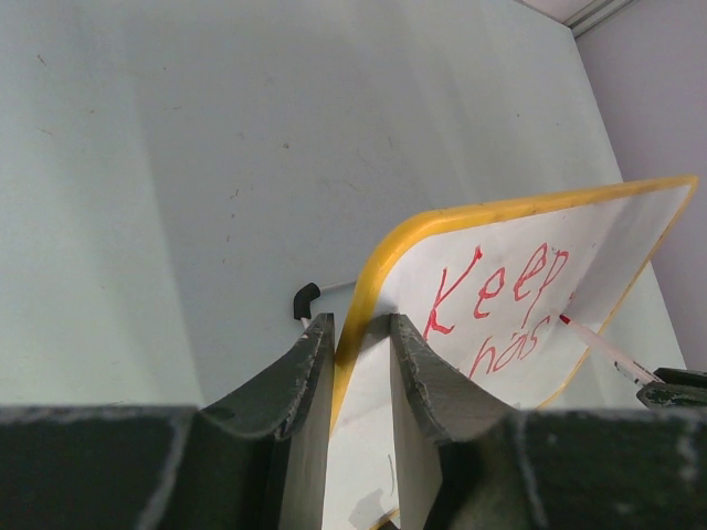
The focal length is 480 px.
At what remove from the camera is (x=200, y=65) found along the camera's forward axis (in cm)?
31.0

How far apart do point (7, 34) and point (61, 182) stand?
82 mm

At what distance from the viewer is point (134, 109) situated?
0.907 feet

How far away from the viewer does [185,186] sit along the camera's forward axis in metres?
0.28

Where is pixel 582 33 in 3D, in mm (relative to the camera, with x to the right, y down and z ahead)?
(376, -379, 760)

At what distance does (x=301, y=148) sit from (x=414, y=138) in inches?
4.95

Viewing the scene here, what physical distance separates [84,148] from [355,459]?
21.0 cm

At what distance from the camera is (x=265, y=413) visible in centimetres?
7.4

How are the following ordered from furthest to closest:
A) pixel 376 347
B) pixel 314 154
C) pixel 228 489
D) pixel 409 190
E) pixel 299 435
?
pixel 409 190
pixel 314 154
pixel 376 347
pixel 299 435
pixel 228 489

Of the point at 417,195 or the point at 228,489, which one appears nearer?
the point at 228,489

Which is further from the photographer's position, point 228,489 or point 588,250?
point 588,250

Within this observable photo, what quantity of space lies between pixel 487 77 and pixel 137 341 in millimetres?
464

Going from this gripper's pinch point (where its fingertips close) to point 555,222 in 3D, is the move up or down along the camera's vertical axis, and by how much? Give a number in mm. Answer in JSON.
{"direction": "up", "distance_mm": 36}

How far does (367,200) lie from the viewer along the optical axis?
0.37 meters

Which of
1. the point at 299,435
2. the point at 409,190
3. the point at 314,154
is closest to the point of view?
the point at 299,435

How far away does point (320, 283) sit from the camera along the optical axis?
12.65 inches

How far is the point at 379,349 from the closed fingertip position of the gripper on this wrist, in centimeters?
1.0

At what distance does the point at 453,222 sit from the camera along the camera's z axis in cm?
14.0

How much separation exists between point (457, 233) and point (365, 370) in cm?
5.3

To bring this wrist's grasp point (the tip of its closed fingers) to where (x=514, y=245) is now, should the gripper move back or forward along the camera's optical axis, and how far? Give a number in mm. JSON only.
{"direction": "forward", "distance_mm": 27}

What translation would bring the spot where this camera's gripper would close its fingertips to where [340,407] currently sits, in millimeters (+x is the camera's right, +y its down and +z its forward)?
(-8, 29, 11)

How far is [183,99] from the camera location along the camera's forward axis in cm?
29.7

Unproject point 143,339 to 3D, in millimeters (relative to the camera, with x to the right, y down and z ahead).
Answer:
(-108, 38, 247)

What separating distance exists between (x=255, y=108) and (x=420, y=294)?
23.0 centimetres

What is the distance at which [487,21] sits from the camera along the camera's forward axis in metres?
0.57

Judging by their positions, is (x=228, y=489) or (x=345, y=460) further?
(x=345, y=460)

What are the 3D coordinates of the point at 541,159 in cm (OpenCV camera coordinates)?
(22.4, -12.5, 55.6)
